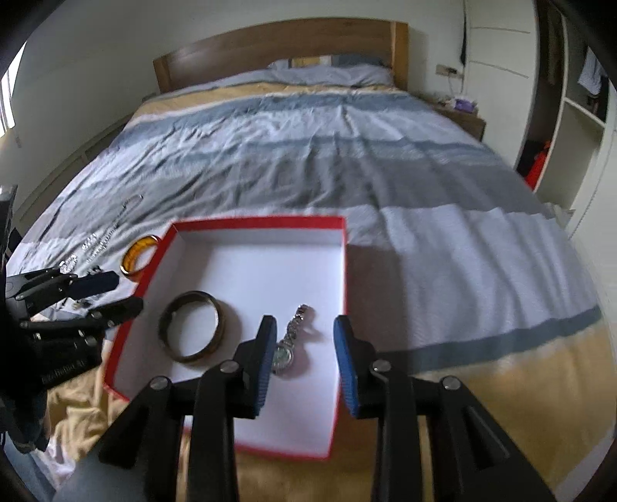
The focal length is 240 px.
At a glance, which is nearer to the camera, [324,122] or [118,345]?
[118,345]

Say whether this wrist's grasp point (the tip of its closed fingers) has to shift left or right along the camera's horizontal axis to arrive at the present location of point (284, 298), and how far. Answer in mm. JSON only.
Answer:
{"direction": "left", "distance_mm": 21}

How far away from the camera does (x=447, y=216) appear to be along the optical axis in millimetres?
264

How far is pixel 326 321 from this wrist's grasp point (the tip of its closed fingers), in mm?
74

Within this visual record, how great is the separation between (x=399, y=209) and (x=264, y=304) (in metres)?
0.204

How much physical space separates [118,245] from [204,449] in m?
0.388

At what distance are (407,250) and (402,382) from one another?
0.194 meters

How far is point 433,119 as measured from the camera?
57.7 cm

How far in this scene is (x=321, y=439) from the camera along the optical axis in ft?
0.447

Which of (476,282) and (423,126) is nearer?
(476,282)

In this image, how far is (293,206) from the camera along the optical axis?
0.302 m

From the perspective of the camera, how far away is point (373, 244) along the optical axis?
0.249m

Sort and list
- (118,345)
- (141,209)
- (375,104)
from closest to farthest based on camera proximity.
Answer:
(118,345), (141,209), (375,104)

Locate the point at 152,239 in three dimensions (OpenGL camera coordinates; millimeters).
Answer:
(-223, 29, -294)

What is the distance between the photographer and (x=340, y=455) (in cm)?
12.7

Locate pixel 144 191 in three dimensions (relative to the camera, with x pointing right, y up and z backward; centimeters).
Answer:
(-34.4, 14.6, -40.5)

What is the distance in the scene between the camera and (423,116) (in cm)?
59.7

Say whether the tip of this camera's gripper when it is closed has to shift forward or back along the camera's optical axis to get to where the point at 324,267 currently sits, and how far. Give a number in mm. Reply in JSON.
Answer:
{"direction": "forward", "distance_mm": 106}

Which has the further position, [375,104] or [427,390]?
[375,104]

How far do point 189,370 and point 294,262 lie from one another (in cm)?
15.0

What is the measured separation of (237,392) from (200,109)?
128.4cm

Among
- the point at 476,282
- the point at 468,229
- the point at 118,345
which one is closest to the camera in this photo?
the point at 118,345

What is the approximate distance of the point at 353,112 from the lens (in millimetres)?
612

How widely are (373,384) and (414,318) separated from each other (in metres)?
0.137

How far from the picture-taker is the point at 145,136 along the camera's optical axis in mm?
804

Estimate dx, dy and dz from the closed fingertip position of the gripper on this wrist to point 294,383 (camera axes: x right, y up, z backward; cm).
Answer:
(-0.9, -6.1, -3.9)

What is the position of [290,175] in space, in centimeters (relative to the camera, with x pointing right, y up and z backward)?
(-2.3, 13.3, -35.9)
